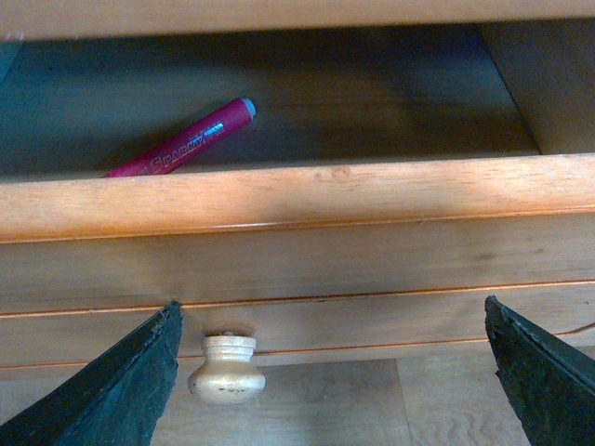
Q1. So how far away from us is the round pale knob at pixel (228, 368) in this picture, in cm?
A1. 10.4 centimetres

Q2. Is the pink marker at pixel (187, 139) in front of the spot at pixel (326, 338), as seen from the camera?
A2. no

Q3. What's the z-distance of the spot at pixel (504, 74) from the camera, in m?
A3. 0.234 metres

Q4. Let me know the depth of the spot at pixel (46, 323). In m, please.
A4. 0.103 metres

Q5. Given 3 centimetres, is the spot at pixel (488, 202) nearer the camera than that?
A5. no

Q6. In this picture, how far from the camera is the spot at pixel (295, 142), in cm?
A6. 21.4 centimetres

